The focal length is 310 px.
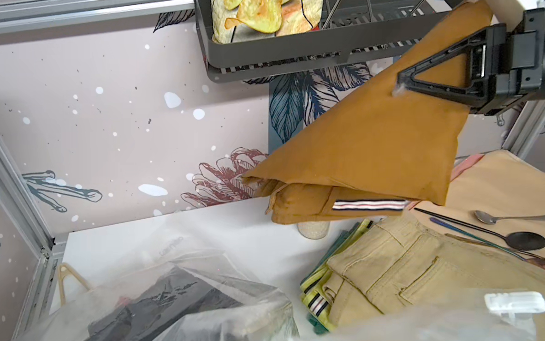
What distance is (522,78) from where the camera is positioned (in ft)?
1.00

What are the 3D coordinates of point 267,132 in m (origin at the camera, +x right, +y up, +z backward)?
(-0.017, 0.078, -0.721)

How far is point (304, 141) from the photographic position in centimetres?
41.8

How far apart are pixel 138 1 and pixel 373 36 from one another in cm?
34.7

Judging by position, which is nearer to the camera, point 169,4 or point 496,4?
point 496,4

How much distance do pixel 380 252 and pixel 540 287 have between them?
0.659 feet

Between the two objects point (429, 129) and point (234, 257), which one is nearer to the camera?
point (429, 129)

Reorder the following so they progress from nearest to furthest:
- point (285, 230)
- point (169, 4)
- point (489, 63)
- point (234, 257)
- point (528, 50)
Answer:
point (528, 50)
point (489, 63)
point (169, 4)
point (234, 257)
point (285, 230)

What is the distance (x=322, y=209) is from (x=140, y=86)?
395mm

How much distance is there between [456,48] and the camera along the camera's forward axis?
357 millimetres

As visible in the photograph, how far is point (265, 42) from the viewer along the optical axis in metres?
0.42

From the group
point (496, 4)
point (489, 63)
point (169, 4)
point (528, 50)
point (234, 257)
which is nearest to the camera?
point (528, 50)

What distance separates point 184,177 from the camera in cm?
70.1

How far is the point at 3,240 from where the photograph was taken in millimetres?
524

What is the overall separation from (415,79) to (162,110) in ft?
1.46

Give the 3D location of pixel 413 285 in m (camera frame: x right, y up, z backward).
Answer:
(0.195, -0.155, -0.469)

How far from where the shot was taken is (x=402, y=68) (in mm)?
378

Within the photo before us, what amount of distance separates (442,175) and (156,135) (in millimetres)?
506

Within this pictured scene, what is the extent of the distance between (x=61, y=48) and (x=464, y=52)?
0.57 meters

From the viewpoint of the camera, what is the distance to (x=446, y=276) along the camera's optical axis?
49.3cm

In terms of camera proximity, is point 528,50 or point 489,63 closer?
point 528,50

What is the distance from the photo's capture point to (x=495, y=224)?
697 mm

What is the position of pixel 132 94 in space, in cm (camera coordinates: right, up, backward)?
(-27.0, 13.7, -57.3)
